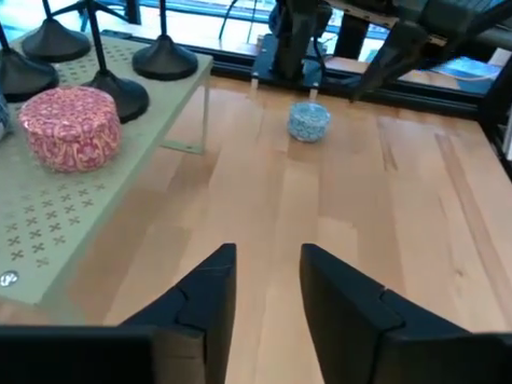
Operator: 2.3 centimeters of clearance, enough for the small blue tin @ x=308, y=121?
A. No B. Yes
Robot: A. No
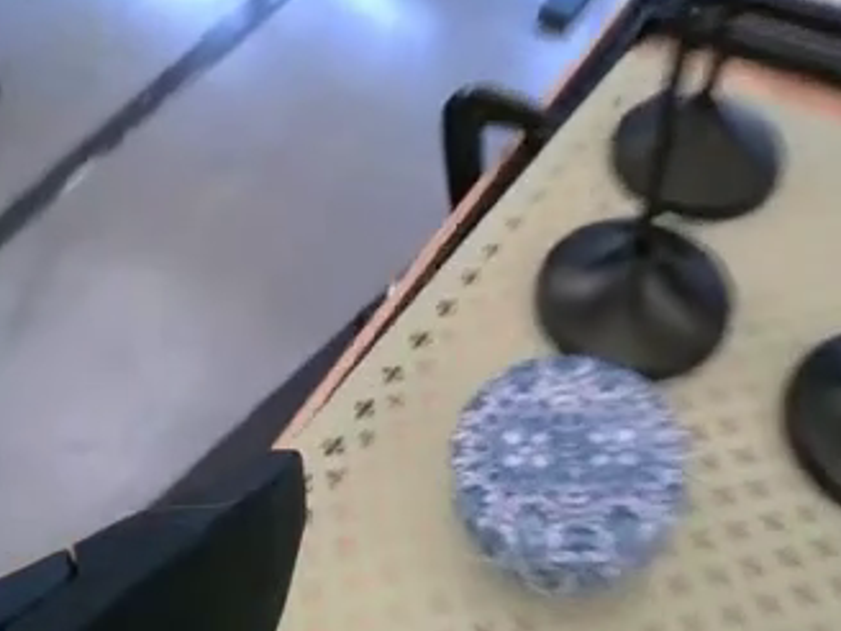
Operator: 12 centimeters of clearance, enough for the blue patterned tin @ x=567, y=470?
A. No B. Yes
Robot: B. Yes
